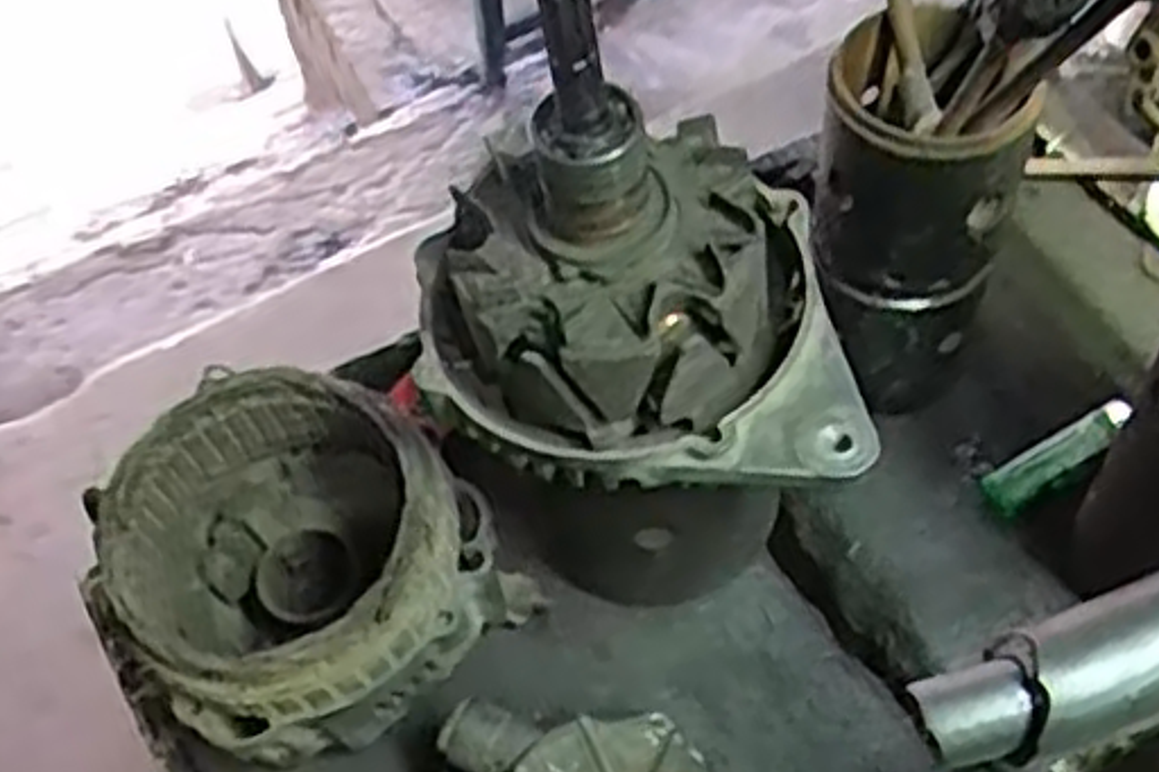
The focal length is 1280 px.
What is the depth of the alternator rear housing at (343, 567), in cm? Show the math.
Endpoints: (167, 410), (407, 714)
Real size ≈ 15.5 cm
Apparent size = sqrt((407 - 167)^2 + (714 - 410)^2) = 387 px
Depth = focal length * real size / apparent size = 1280 * 15.5 / 387 = 51.3 cm
